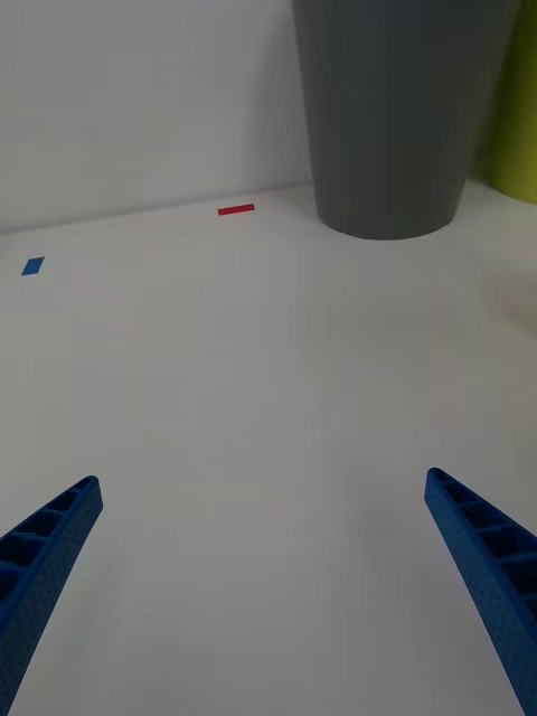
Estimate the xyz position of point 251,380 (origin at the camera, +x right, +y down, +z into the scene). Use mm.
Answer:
(-12, 15, 326)

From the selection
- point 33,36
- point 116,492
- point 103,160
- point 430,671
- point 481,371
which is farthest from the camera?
point 103,160

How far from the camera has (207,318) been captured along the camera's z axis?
0.392m

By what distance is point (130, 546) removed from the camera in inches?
9.20

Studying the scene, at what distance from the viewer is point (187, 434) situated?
29.1cm

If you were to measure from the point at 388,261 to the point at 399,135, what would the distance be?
0.362ft

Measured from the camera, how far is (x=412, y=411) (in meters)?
0.286

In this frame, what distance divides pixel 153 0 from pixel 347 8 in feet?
0.739

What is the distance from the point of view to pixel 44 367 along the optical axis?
0.365m

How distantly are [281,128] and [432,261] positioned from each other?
0.847 feet

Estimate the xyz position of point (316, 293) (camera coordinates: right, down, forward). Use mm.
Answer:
(45, -61, 402)

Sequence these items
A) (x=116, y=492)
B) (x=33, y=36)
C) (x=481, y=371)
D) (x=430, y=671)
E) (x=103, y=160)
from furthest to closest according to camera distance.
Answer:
(x=103, y=160) → (x=33, y=36) → (x=481, y=371) → (x=116, y=492) → (x=430, y=671)

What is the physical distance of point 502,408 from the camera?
0.919ft

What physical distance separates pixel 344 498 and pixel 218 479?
7.4 centimetres

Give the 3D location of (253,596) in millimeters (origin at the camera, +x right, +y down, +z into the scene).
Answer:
(-6, 112, 207)

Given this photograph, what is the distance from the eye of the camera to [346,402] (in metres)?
0.298

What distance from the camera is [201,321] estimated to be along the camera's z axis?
0.388 m

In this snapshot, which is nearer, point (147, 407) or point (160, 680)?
point (160, 680)

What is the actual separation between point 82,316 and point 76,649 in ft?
0.962

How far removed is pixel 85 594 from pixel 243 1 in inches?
21.08

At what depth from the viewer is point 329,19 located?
0.340 metres

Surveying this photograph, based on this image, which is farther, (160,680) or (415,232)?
(415,232)
